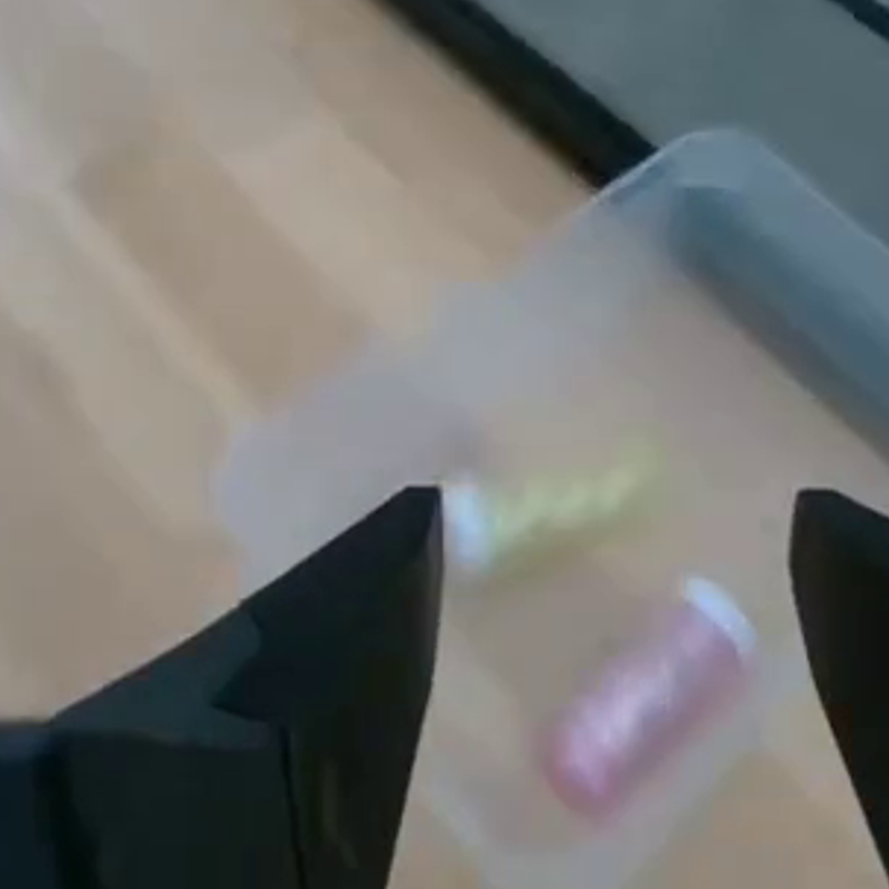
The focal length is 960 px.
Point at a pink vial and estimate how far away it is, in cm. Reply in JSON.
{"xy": [673, 679], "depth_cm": 26.3}
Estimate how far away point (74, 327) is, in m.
0.314
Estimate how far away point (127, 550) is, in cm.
28.0
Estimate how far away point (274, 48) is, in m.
0.384
